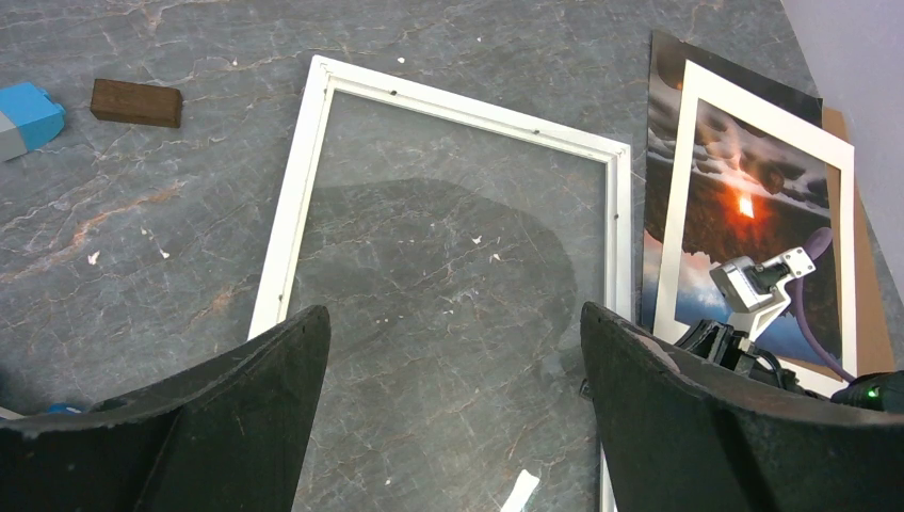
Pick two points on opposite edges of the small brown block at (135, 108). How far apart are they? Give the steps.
True span ~ 3.1 cm
Opposite edges: (134, 123), (139, 85)
Span in the image = sqrt((139 - 134)**2 + (123 - 85)**2) = 38 px
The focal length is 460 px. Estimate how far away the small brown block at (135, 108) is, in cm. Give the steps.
Depth = focal length * true span / span in the image = 460 * 3.1 / 38 = 37.5 cm
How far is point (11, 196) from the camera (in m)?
0.342
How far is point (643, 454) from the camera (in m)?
0.100
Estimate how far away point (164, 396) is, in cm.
7.9
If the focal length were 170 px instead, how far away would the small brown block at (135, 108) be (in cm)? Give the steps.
Depth = focal length * true span / span in the image = 170 * 3.1 / 38 = 13.9 cm
